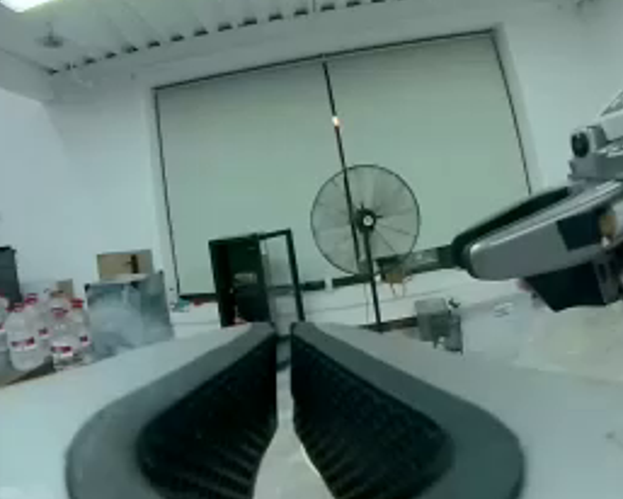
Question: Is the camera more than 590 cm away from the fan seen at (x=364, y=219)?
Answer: Nope

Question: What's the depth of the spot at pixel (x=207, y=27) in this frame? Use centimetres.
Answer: 278

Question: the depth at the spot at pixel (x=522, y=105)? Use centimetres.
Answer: 305

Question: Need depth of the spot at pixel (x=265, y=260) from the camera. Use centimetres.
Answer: 284

